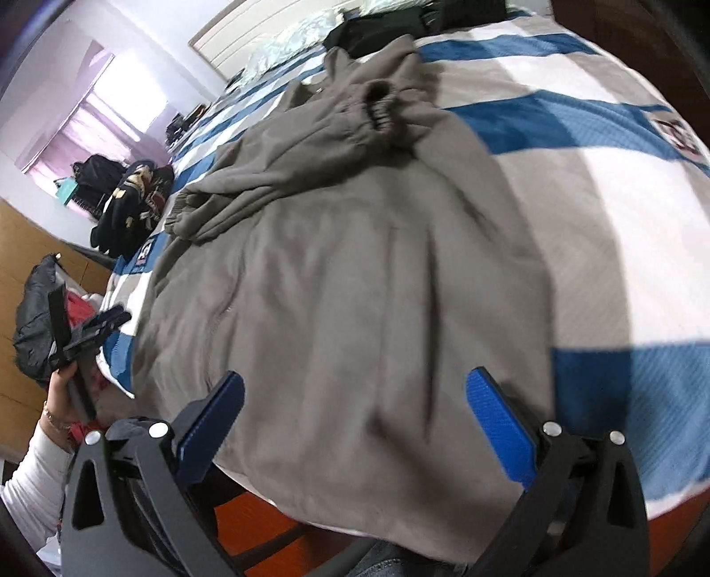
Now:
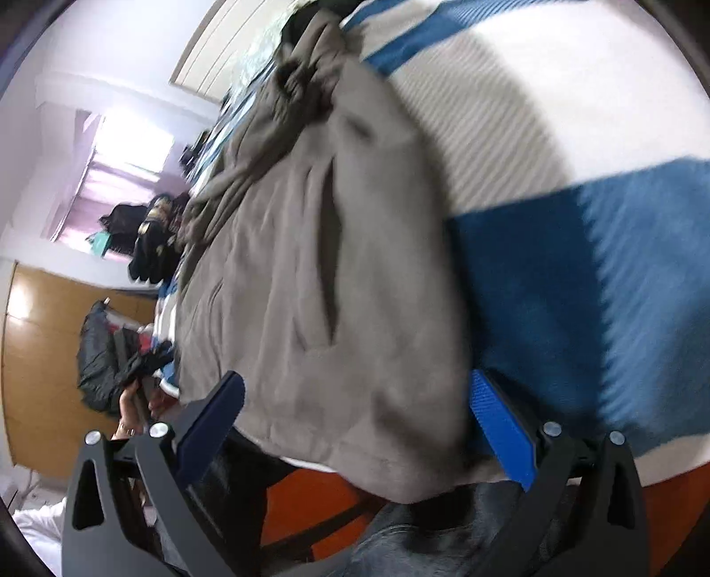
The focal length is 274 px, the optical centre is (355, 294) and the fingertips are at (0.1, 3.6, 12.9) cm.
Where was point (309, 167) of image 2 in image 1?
[390, 225]
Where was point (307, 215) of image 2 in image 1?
[398, 295]
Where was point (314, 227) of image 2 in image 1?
[417, 314]
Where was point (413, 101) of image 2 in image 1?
[524, 205]
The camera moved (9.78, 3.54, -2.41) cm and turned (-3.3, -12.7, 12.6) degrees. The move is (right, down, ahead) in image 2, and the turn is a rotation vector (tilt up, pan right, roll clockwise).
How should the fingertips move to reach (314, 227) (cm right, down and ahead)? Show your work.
Match in image 1: (417, 314)
Lens distortion: small
With the camera's turn undone = (417, 314) rotated by (3.3, 12.7, -12.6) degrees = (486, 277)
Disparity in x = 486 − 314 = 172 px
Pixels from centre = 486 − 355 = 131 px
Depth = (focal length × move right − pixels from centre × move ahead) ÷ disparity = (274 × 9.78 − 131 × (-2.41)) ÷ 172 = (2679.72 − (-315.71)) ÷ 172 = 2995.43 ÷ 172 = 17.4 cm
Right of the camera ≈ -2.7 cm
Down from the camera ≈ -4.4 cm
Offset = (right, down, depth) − fingertips = (-2.7, -4.4, 17.4) − (0.1, 3.6, 12.9) = (-2.8, -8.0, 4.5) cm
Between the fingers? no
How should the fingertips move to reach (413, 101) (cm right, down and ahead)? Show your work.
Match in image 1: (524, 205)
Lens distortion: too large to triangulate
Depth ≈ 16.0 cm
Right of the camera ≈ 4.2 cm
Down from the camera ≈ -14.0 cm
Offset = (right, down, depth) − fingertips = (4.2, -14.0, 16.0) − (0.1, 3.6, 12.9) = (4.1, -17.6, 3.1) cm
Between the fingers? no
